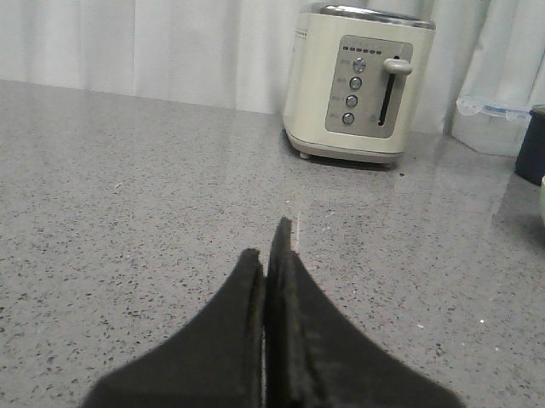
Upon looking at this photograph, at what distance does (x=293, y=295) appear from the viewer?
0.285 ft

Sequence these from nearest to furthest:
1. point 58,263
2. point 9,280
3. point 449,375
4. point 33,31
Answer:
point 449,375 → point 9,280 → point 58,263 → point 33,31

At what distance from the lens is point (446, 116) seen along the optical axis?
77.0 centimetres

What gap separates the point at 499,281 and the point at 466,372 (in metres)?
0.115

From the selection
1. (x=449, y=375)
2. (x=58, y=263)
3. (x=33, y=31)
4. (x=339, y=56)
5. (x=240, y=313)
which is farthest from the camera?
(x=33, y=31)

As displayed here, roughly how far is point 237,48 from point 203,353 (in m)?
0.708

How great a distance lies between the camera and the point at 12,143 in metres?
0.455

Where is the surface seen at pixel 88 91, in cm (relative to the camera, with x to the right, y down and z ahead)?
(-32.4, -16.5, 74.0)

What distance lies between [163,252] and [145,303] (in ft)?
0.184

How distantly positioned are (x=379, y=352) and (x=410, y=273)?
257 mm

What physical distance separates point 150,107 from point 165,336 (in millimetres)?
537

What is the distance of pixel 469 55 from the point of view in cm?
72.9

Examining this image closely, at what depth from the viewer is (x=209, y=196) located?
1.269 feet

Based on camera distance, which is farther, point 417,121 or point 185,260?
point 417,121

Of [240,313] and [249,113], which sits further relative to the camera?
[249,113]

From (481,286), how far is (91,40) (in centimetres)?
68.6

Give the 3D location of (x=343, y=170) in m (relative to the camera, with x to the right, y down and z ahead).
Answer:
(0.086, -0.018, 0.511)

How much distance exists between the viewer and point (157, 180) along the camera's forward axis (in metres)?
0.408

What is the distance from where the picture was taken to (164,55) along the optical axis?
2.362 feet

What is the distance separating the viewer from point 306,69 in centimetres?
49.3

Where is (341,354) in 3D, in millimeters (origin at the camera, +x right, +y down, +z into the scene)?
(11, 27, 66)

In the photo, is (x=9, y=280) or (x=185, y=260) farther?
(x=185, y=260)

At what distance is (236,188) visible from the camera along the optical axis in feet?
1.359
